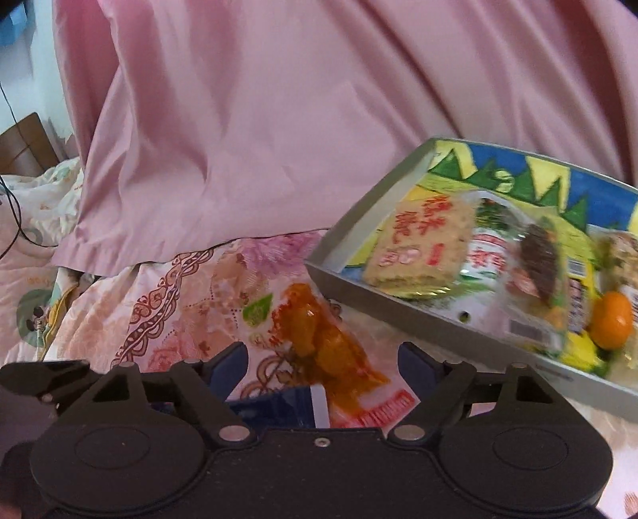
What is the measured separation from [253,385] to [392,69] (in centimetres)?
35.7

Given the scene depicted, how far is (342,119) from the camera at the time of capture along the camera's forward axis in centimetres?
35.4

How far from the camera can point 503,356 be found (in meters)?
0.138

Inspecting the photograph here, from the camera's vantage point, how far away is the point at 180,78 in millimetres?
317

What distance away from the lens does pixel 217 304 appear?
0.828 feet

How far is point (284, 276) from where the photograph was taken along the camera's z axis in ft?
0.877

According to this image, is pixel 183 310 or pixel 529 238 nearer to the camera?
pixel 529 238

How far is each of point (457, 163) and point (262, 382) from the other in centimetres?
31.6

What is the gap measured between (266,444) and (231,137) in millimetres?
427

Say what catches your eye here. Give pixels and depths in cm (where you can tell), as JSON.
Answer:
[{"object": "black cable", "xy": [19, 225]}, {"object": "brown board", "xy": [24, 148]}, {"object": "grey tray", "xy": [399, 315], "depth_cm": 18.2}, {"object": "orange snack packet", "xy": [323, 343], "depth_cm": 17.1}]

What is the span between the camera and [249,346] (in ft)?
0.737

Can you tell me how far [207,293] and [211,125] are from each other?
27.1 centimetres

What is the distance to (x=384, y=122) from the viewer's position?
345 mm

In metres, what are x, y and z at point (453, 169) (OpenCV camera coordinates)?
(0.157, -0.126, 0.315)

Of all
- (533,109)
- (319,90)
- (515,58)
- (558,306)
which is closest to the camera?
(558,306)

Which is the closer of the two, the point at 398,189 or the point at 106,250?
the point at 398,189

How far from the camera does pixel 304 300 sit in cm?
17.4

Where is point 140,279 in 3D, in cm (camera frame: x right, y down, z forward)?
(-22.8, 0.5, 32.4)
